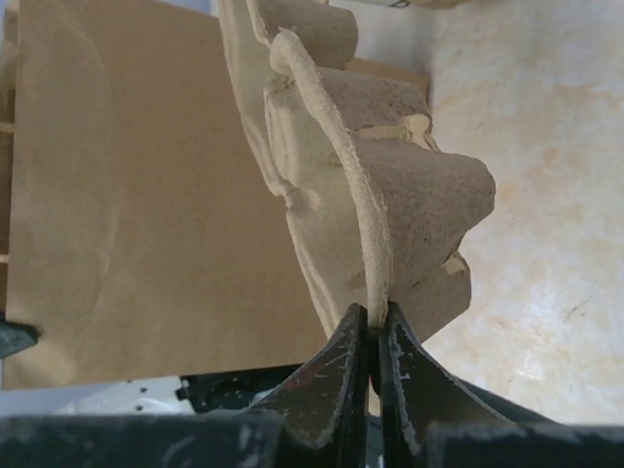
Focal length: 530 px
<question>Find how much deeper pixel column 500, row 188 is than pixel column 266, row 117 in this image. Measure in cm. Reply in plain English.</question>
<answer>Compared with pixel column 266, row 117, pixel column 500, row 188 is farther from the lens by 21.5 cm.</answer>
<question>Tell me the distance from the camera to pixel column 382, row 212. Measure in cm. Reply in plain English.</question>
<answer>The estimated depth of pixel column 382, row 212 from the camera is 13.2 cm.</answer>
<question>What depth would a depth sensor at the camera report for pixel column 84, row 279 in cm? Reply in plain English.</question>
<answer>Pixel column 84, row 279 has a depth from the camera of 35.6 cm.</answer>
<question>What's the distance to pixel column 59, row 56 from the camera position in cm? Reply in plain English.</question>
<answer>The distance between the lens and pixel column 59, row 56 is 33.8 cm.</answer>
<question>Depth reading at pixel column 169, row 137 in cm? Reply in plain English.</question>
<answer>The depth of pixel column 169, row 137 is 36.7 cm.</answer>
<question>please estimate depth for pixel column 101, row 176
Measure in cm. Reply in plain English.</question>
<answer>From the look of it, pixel column 101, row 176 is 35.3 cm from the camera.</answer>
